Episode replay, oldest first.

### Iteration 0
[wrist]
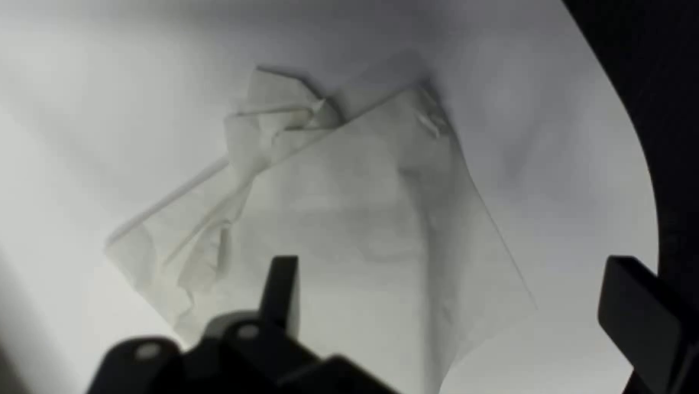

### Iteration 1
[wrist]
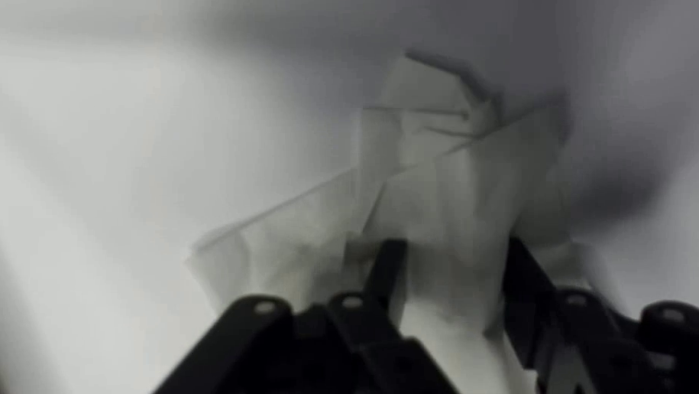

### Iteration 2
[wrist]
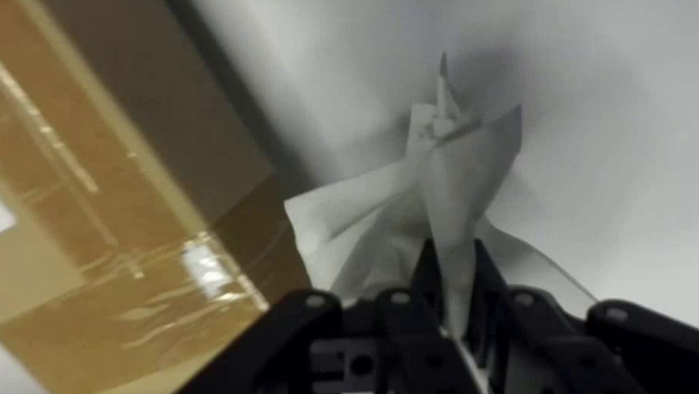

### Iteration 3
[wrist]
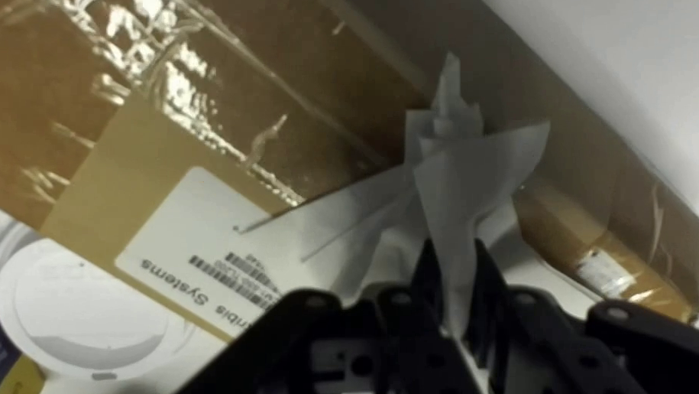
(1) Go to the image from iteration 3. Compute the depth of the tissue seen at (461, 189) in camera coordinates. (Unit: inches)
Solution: Around 5.9 in.
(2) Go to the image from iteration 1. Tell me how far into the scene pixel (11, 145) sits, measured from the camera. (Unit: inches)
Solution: I'd say 5.8 in.
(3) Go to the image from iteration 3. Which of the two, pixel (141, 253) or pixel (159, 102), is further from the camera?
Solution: Pixel (141, 253) is more distant.
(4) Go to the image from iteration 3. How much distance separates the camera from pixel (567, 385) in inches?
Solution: Pixel (567, 385) sits about 3.6 in away.
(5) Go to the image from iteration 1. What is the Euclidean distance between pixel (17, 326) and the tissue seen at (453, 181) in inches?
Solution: roughly 5.2 in
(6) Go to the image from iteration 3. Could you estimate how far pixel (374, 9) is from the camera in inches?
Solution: Pixel (374, 9) sits about 5.6 in away.
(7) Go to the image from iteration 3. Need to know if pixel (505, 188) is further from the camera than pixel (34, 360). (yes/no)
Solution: No.
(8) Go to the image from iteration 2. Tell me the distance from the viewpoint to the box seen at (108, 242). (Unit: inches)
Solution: It's roughly 8.3 in from the lens.
